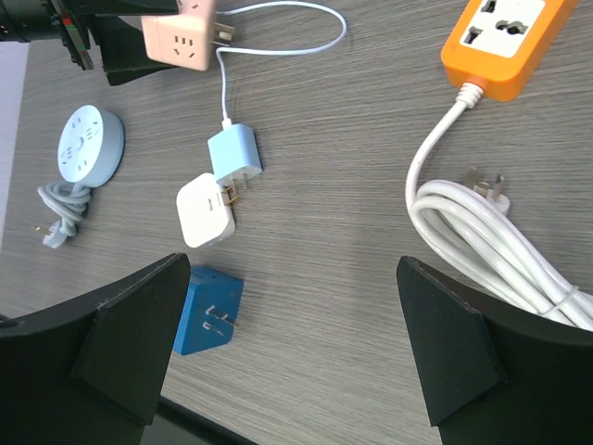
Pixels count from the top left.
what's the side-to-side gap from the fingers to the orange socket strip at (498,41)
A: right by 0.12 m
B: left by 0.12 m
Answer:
A
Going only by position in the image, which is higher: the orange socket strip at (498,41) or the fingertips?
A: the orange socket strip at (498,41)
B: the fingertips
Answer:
A
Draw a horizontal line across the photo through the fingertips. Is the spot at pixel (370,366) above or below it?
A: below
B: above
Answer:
A
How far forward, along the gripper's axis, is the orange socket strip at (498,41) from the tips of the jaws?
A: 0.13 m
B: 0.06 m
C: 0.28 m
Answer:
A
